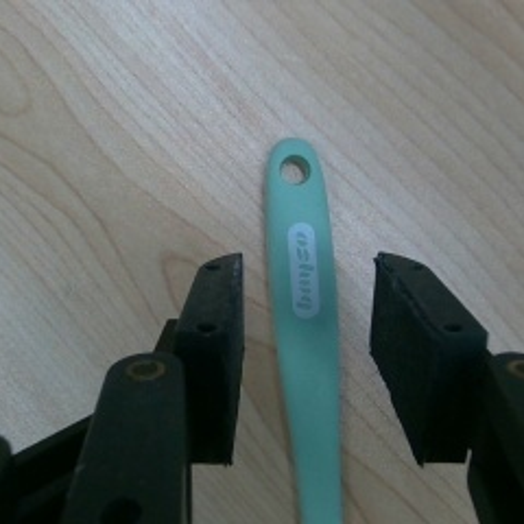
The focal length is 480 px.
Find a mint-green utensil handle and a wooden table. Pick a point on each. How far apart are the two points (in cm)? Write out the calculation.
Mint-green utensil handle: at (295, 219), depth ≈ 12.5 cm
Wooden table: at (27, 164), depth ≈ 12.7 cm
Offset in the image plane ≈ 7.3 cm
Depth offset = 12.7 - 12.5 = 0.2 cm
Distance = sqrt(offset in the image plane^2 + depth offset^2) = sqrt(7.3^2 + 0.2^2) = 7.3 cm
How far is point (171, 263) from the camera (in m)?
0.130
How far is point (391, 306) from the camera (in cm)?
8.9
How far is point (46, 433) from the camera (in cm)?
12.9
